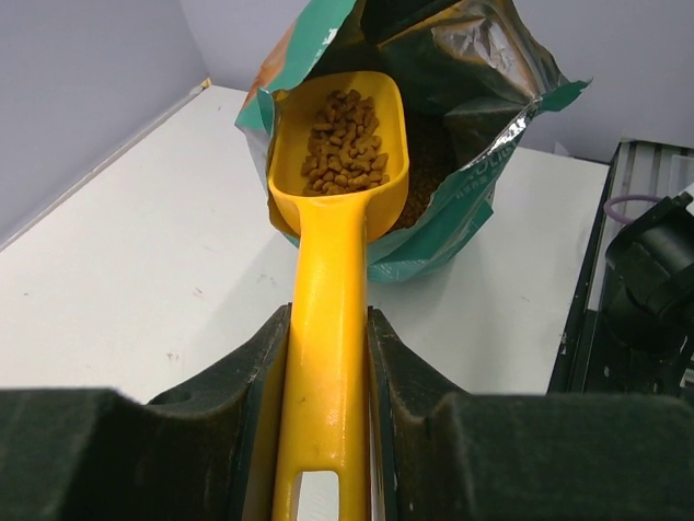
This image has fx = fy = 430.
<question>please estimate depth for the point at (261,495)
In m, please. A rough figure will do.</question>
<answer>0.08 metres</answer>
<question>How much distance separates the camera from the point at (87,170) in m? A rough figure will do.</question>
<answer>0.71 metres</answer>
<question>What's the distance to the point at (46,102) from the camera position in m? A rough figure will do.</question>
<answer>0.63 metres</answer>
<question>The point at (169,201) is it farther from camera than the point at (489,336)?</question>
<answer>yes</answer>
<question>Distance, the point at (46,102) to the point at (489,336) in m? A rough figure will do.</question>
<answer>0.69 metres</answer>
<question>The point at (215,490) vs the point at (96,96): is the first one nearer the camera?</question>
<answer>yes</answer>
